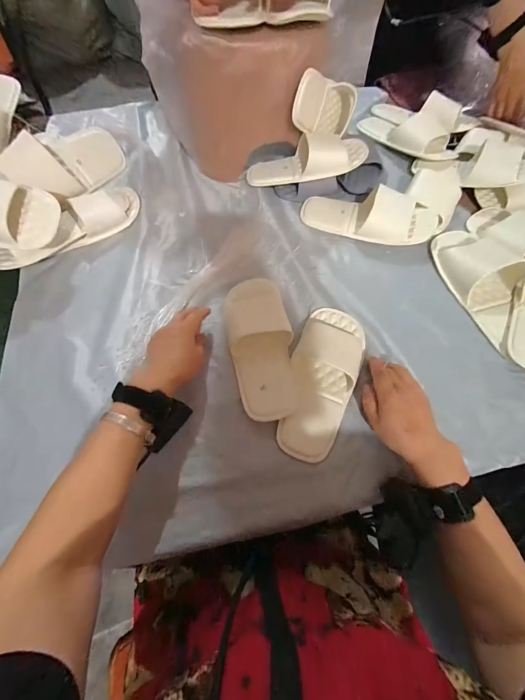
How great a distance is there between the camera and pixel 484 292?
505 mm

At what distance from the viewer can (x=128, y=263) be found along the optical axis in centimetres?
52.2

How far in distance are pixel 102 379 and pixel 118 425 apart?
16.2 cm

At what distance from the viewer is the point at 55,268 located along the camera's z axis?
1.680 ft

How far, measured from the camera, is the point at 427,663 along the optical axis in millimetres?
204

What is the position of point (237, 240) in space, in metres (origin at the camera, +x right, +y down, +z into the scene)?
(-0.046, -0.203, 0.537)

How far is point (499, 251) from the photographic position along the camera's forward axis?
1.680 feet

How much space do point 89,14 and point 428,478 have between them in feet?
9.404

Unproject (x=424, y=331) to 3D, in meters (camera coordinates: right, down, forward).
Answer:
(0.267, -0.030, 0.475)

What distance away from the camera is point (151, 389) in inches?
13.13

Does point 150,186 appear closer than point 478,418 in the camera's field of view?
No

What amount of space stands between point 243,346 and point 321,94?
0.490 m

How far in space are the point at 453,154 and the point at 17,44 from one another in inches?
92.29

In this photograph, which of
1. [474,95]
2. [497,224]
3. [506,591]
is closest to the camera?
[506,591]

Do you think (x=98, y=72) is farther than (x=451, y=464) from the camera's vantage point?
Yes

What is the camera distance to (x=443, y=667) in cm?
20.1

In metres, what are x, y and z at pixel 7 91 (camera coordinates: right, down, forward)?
(-0.502, -0.508, 0.570)

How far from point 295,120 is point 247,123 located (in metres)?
0.091

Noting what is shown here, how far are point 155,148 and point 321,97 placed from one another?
37.0 centimetres

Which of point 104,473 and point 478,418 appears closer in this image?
point 104,473

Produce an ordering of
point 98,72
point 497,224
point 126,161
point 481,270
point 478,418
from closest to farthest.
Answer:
point 478,418 → point 481,270 → point 497,224 → point 126,161 → point 98,72

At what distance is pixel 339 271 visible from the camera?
52.7 cm

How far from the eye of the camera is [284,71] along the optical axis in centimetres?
48.0
